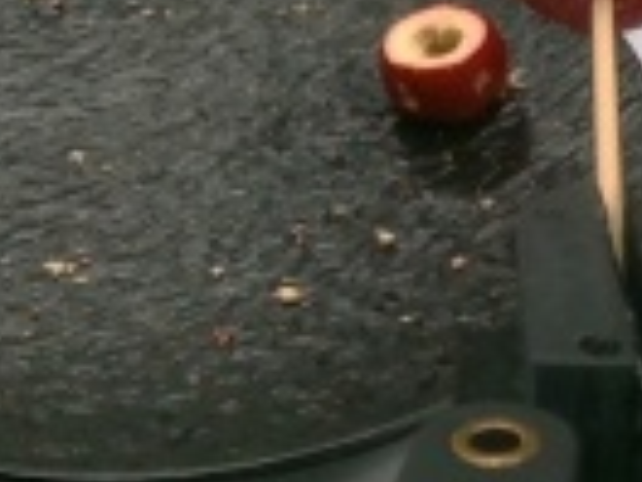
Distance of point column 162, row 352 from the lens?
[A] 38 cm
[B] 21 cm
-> [B]
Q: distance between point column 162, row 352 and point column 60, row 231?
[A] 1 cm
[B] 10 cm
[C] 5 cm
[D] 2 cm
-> [C]
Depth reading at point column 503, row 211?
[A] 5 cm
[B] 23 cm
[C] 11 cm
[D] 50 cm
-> [B]
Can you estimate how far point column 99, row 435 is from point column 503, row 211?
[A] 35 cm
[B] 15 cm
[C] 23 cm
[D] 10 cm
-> [D]
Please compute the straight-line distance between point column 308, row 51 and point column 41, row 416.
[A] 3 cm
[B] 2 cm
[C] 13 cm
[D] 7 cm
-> [C]
